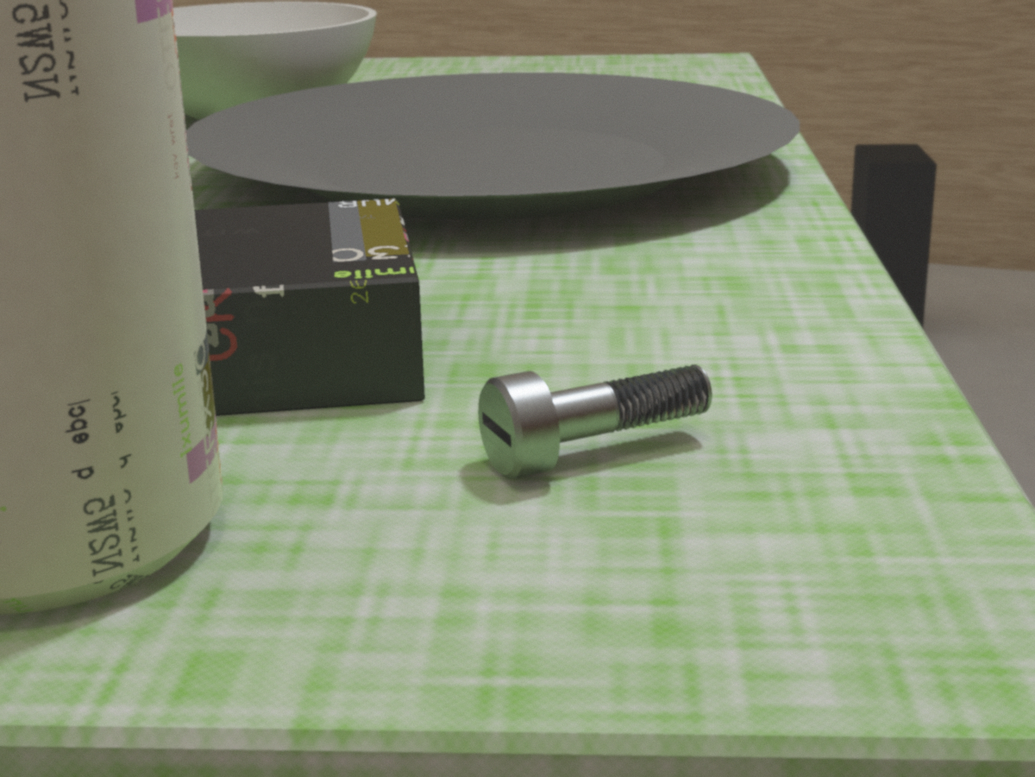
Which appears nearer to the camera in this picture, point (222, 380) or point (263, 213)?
point (222, 380)

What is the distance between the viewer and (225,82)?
1.848ft

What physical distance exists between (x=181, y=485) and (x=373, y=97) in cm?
35.8

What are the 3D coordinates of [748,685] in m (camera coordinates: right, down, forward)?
(0.032, 0.042, 0.204)

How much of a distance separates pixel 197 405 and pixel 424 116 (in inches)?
13.41

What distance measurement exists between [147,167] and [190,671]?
74 millimetres

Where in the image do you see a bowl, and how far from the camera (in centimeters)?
(266,56), 55.7 centimeters

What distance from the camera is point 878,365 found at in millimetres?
321

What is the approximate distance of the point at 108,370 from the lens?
215mm

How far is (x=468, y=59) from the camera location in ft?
2.432

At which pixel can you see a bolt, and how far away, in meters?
(555, 418), 0.261 meters

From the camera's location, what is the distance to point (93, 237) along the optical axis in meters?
0.208

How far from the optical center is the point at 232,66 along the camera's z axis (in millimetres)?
557

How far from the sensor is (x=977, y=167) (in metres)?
3.081

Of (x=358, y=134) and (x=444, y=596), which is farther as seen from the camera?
(x=358, y=134)

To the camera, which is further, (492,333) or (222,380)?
(492,333)

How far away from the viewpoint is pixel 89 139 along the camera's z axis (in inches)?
8.04

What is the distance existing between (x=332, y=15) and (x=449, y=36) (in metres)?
2.833

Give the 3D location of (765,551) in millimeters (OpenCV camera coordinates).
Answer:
(41, 27, 241)
